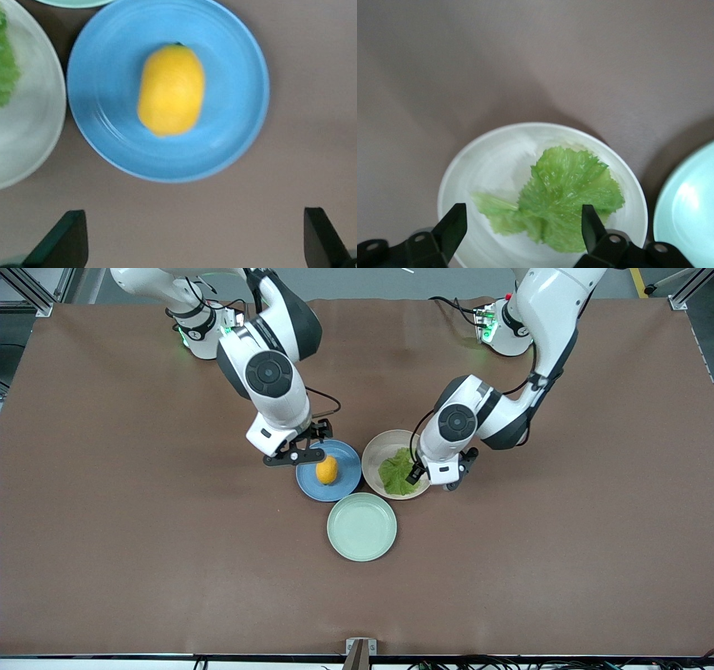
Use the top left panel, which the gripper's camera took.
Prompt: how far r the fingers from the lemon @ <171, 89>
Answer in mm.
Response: 171 millimetres

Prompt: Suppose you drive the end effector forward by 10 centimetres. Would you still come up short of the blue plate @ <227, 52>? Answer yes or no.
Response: Yes

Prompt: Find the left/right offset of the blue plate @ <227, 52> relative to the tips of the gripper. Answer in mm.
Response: Right: 20 millimetres

